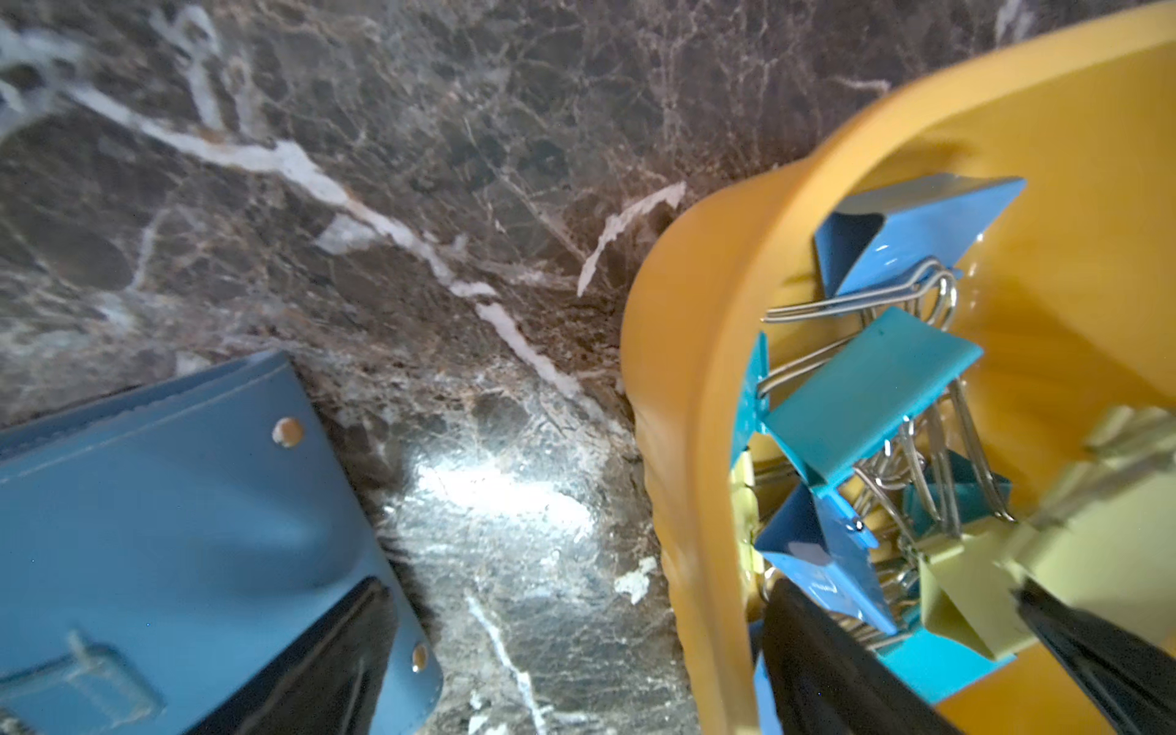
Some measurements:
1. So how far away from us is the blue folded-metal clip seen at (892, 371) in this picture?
11.7 centimeters
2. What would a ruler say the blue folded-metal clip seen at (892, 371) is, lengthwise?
5.3 centimeters
